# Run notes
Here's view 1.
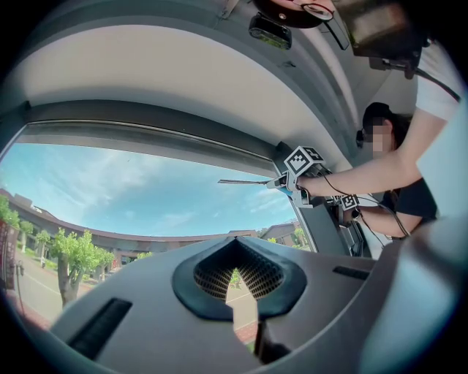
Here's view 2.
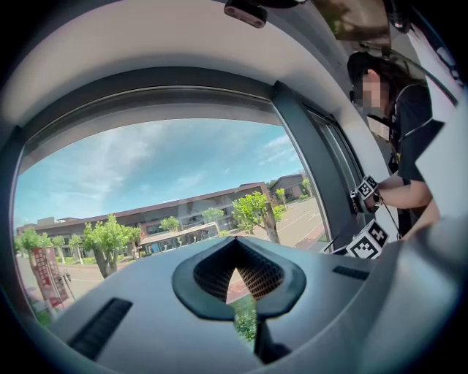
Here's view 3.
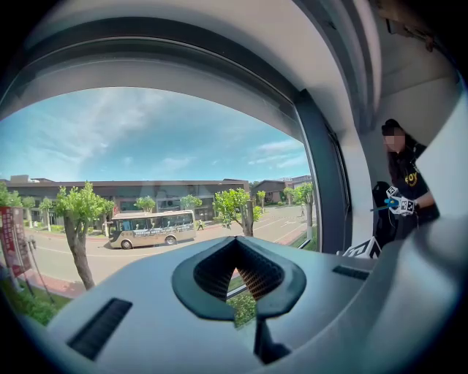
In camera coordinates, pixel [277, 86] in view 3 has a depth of 459 mm.
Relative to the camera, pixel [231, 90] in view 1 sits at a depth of 348 mm.
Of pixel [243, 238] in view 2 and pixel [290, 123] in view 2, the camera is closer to pixel [243, 238] in view 2.
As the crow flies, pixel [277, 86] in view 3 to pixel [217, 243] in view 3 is 742 mm.
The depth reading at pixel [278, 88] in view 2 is 471 mm.
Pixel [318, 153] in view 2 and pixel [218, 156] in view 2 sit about 439 mm from each other.
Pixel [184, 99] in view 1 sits 345 mm from the camera.
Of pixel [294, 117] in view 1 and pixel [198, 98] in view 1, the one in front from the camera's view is pixel [198, 98] in view 1.
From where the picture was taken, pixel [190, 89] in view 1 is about 319 mm away.
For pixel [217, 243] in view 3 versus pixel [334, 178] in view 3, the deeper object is pixel [334, 178] in view 3.
